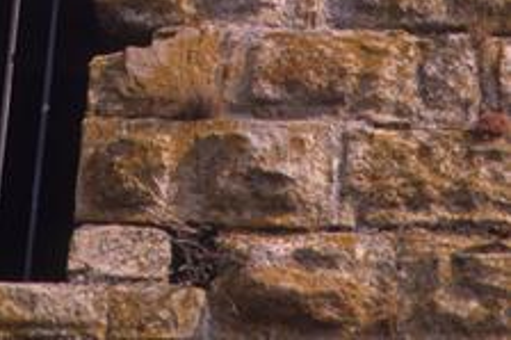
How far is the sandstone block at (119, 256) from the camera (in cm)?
1650.0
